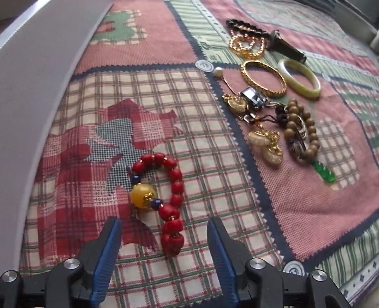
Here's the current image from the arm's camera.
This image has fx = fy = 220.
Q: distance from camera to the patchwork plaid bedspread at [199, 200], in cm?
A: 16.2 centimetres
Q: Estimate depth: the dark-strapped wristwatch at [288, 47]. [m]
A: 0.292 metres
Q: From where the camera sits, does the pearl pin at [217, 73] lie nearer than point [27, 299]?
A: No
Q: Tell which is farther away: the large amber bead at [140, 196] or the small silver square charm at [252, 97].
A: The small silver square charm
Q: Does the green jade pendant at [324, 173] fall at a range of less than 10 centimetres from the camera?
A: No
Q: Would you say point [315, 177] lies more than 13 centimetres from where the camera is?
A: Yes
